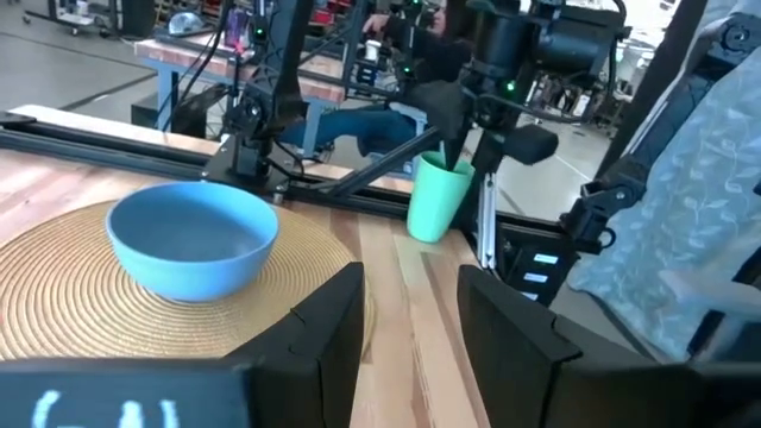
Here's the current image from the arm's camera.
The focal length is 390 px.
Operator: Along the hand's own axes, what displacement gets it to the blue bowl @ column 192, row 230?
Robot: 0.220 metres left; 0.100 metres down; 0.291 metres forward
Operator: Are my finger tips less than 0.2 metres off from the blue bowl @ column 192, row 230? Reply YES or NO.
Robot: NO
